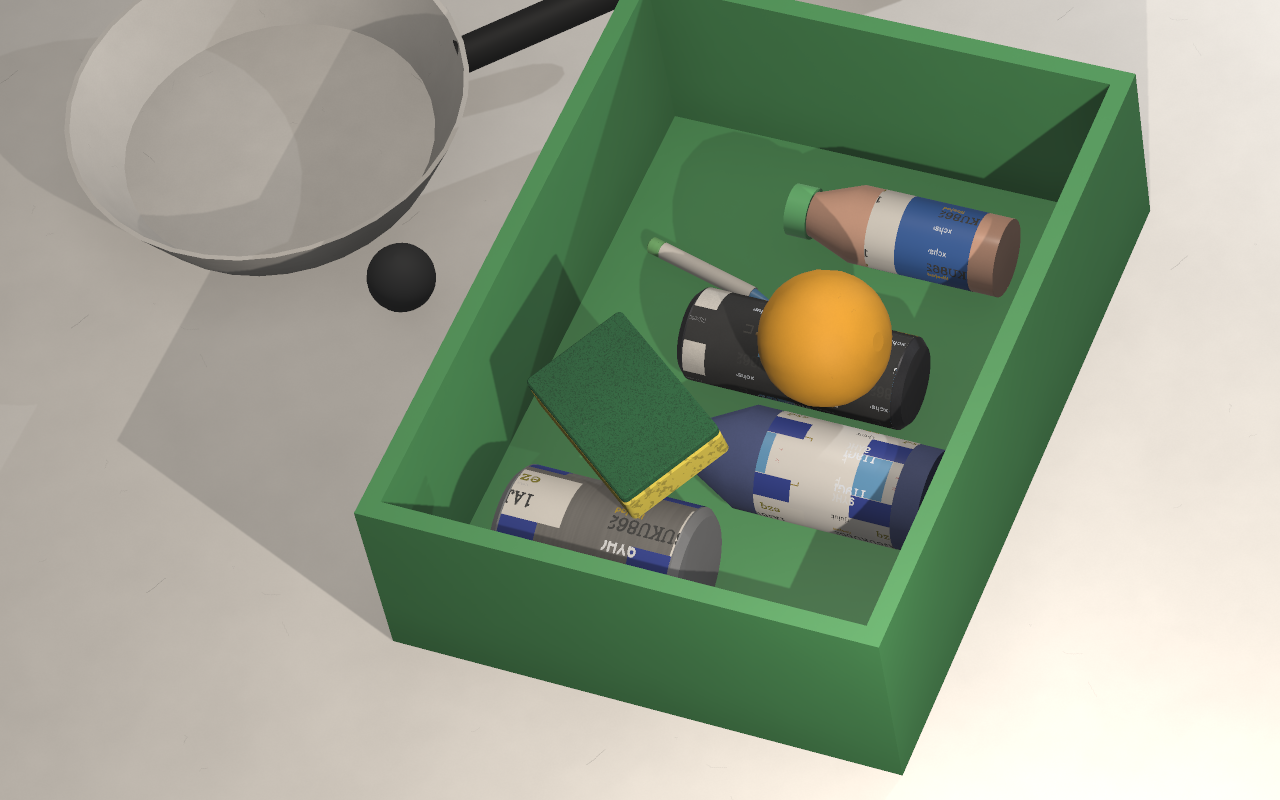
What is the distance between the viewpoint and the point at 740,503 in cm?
305.4

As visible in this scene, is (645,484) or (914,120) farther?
(914,120)

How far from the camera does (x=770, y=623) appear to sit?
2.90m

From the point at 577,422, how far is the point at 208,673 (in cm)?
25.4

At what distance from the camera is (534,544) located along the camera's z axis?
2945 mm

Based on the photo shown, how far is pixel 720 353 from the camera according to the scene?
310.0cm

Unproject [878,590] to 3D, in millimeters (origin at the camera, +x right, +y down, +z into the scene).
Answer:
(130, 104, 3040)

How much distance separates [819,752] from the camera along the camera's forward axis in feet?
9.79

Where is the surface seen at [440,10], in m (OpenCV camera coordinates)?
(-0.117, -0.229, 3.284)

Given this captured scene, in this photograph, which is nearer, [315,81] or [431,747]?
[431,747]

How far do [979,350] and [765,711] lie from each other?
0.28 meters

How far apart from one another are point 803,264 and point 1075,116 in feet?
0.60

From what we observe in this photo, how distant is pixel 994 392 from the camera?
2.97m

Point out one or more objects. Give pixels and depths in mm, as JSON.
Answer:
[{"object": "pen", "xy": [701, 269], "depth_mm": 3181}, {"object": "sponge", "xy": [627, 415], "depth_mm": 3003}]

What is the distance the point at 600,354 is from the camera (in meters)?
3.03

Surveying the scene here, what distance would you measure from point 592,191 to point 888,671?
0.40 metres

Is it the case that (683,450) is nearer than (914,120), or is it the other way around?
(683,450)

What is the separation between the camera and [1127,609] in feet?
9.89
